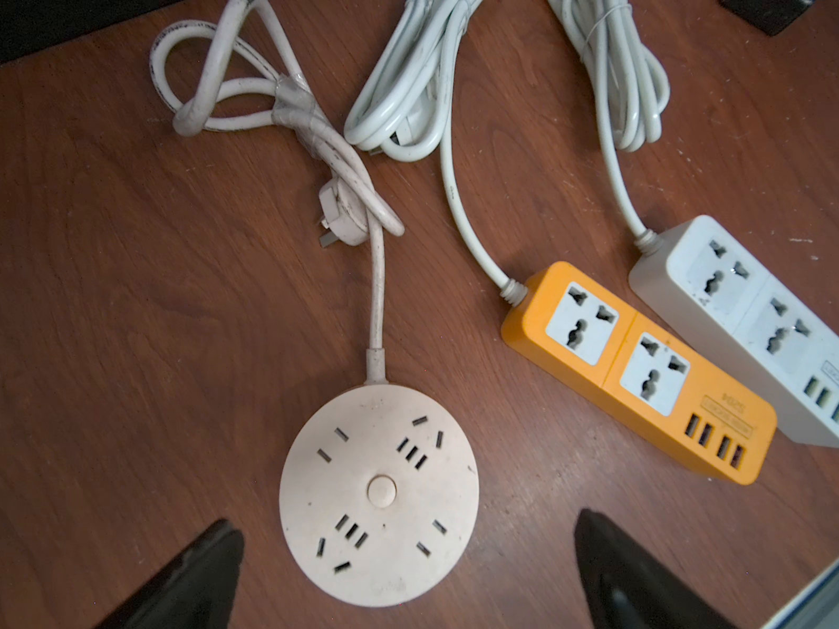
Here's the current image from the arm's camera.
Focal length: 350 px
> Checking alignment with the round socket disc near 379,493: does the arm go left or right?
left
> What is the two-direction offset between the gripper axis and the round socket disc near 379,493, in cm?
left 1.7 centimetres and down 6.3 centimetres
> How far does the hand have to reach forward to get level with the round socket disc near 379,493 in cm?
6.0 centimetres
